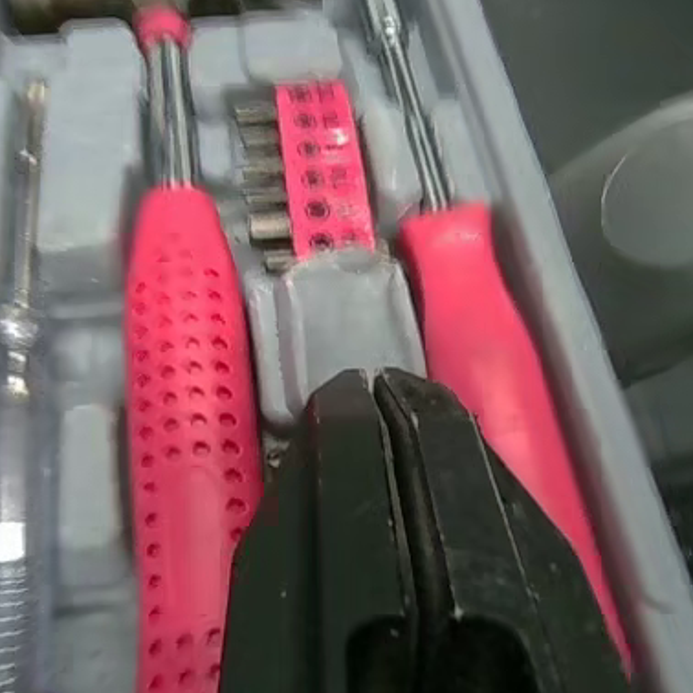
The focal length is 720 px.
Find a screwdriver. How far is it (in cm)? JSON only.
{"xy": [492, 340], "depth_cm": 12.5}
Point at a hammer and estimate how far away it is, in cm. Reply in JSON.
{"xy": [180, 393], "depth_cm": 12.0}
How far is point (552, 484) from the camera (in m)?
0.111
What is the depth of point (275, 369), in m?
0.127
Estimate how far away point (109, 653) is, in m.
0.109
